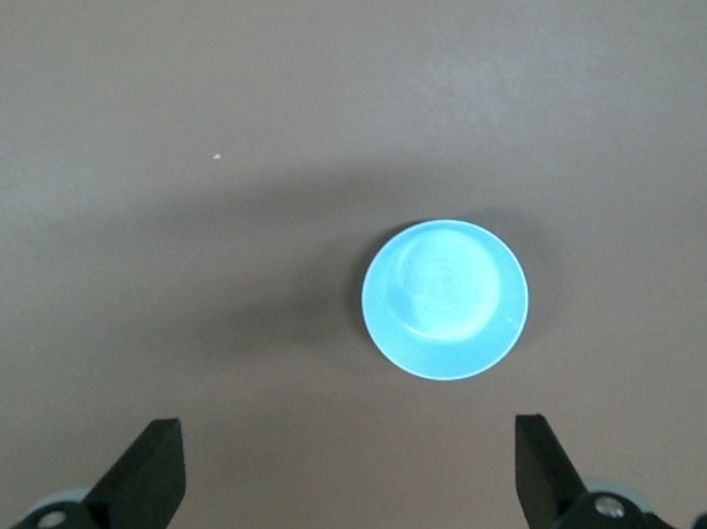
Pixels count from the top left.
### Estimate the distance between the camera and the blue bowl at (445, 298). Round it.
about 18 inches

### Determine if the blue bowl is positioned left of the end effector. (yes/no)
no

